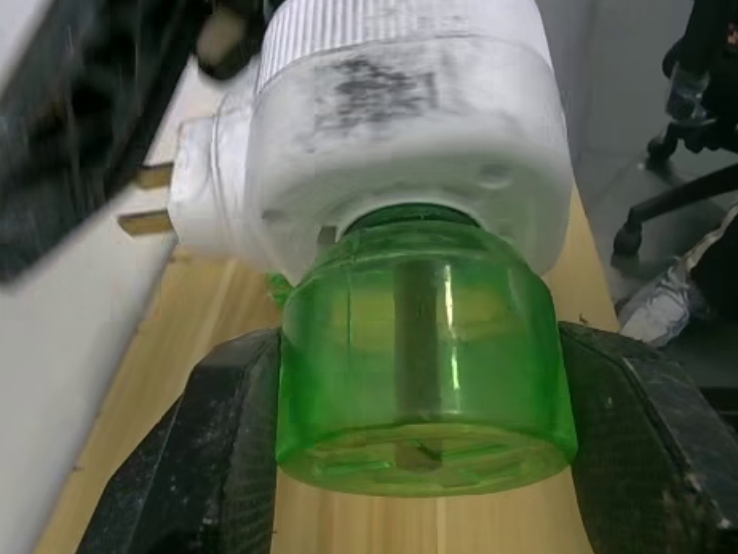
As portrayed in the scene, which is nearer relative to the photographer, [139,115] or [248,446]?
[248,446]

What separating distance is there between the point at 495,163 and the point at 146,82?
0.063 metres

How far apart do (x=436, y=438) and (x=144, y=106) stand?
0.252 ft

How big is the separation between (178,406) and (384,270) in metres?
0.032

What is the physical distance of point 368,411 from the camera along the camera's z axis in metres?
0.080

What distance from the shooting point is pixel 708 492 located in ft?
0.188

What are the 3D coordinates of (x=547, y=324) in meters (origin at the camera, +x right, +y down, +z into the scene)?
(0.025, 0.007, 0.090)

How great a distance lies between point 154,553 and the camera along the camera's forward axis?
0.055 meters

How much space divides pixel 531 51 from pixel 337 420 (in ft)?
0.202

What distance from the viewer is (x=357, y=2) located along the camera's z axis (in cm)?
9.9

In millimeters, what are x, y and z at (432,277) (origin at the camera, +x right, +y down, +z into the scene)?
(8, 0, 85)

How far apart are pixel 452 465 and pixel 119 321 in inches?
14.03

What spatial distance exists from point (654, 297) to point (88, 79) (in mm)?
1156

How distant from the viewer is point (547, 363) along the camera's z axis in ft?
0.283

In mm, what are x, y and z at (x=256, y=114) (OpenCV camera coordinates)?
(-18, -26, 100)

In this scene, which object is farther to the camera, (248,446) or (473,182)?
(473,182)

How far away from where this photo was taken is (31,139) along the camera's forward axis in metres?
0.093

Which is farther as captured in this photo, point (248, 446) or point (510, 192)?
point (510, 192)

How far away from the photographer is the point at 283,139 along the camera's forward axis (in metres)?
0.093

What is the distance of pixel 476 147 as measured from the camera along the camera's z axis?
88mm

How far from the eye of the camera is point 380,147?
3.49 inches
